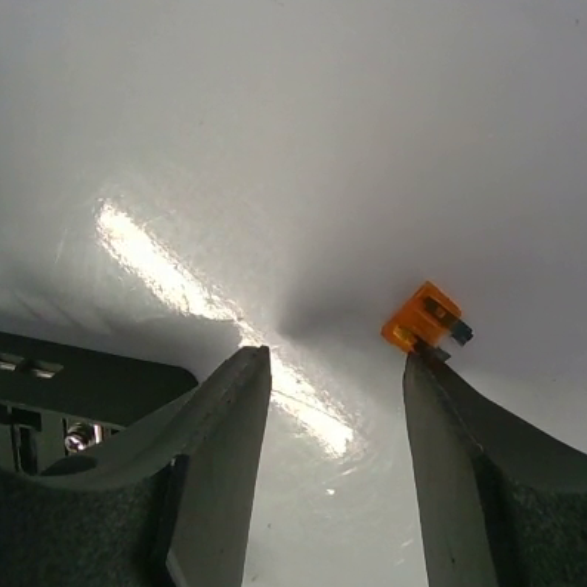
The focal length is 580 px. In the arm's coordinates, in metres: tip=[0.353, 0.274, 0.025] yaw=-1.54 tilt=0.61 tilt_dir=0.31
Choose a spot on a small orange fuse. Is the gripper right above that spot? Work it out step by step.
Small orange fuse: pixel (429, 317)
Going straight down, the gripper lands at: (333, 347)
Error right in the picture: about 0.026 m
Error up in the picture: about 0.011 m
Picture right, in the arm's axes = (cos(yaw), sin(yaw)) = (cos(-1.54), sin(-1.54)) = (0.031, -1.000)
Picture up, in the arm's axes = (-sin(yaw), cos(yaw)) = (1.000, 0.031)
Move = error right * picture right + error up * picture up = 0.026 * (0.031, -1.000) + 0.011 * (1.000, 0.031) = (0.012, -0.026) m
Target = tip + move = (0.353, 0.274) + (0.012, -0.026) = (0.365, 0.248) m
Length of the move = sqrt(0.012^2 + (-0.026)^2) = 0.029 m
Lined up (within 0.02 m)? 0.029 >= 0.02, so no
